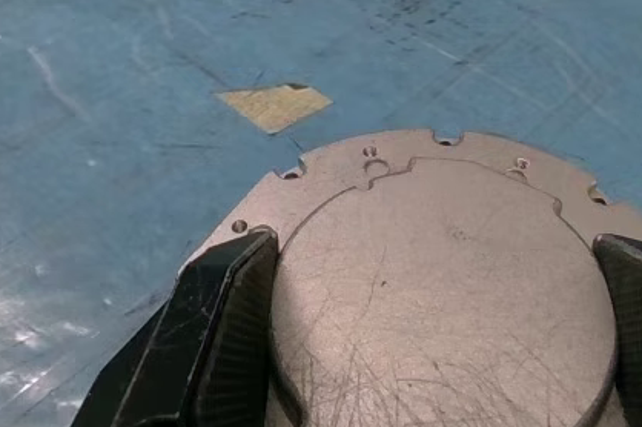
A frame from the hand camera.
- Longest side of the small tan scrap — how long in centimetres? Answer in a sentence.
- The estimate for the length of the small tan scrap is 2.8 centimetres.
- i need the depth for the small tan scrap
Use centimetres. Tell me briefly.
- The depth at the small tan scrap is 19.1 centimetres.
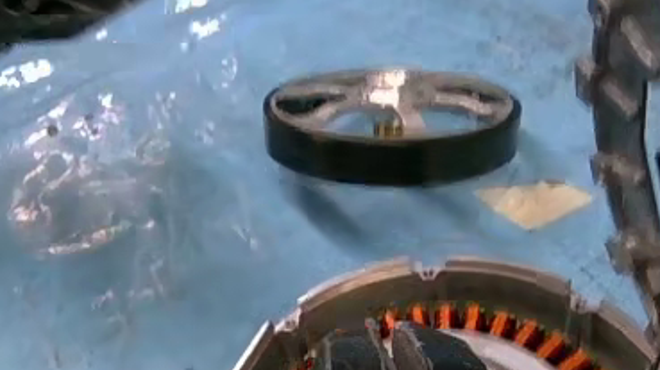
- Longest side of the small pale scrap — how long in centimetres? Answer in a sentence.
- The estimate for the length of the small pale scrap is 2.9 centimetres.
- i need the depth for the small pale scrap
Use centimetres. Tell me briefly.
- The depth at the small pale scrap is 21.8 centimetres.
